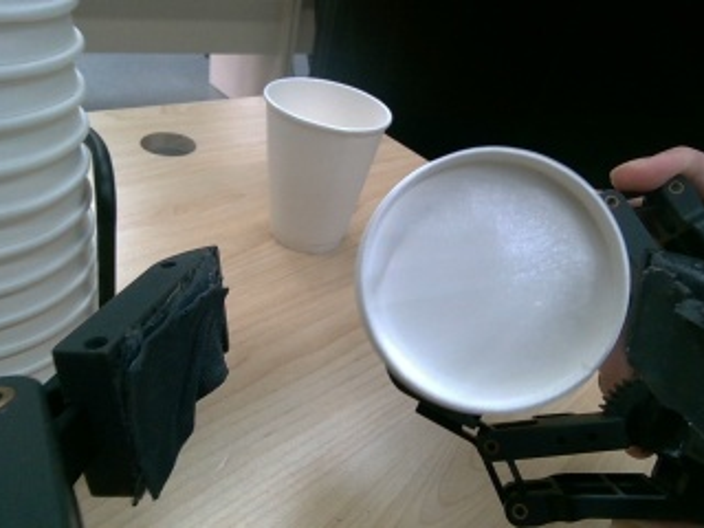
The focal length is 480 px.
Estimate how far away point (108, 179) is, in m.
0.173
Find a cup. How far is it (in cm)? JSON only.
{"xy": [317, 144], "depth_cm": 30.5}
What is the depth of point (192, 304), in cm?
8.2
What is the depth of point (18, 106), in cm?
13.2
